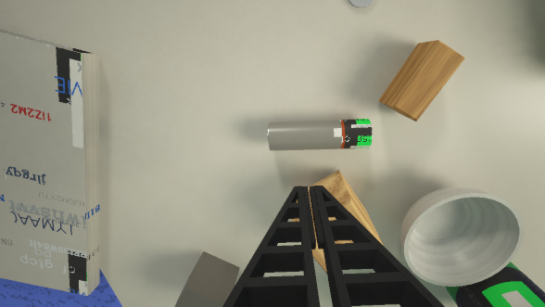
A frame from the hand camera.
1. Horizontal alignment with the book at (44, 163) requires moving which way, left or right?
left
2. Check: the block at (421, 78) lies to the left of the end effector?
No.
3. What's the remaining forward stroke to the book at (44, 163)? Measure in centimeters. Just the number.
6.5
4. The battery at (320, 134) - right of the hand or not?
Yes.
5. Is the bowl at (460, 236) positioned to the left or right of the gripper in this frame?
right
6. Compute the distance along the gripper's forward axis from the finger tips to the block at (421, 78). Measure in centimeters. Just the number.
5.2
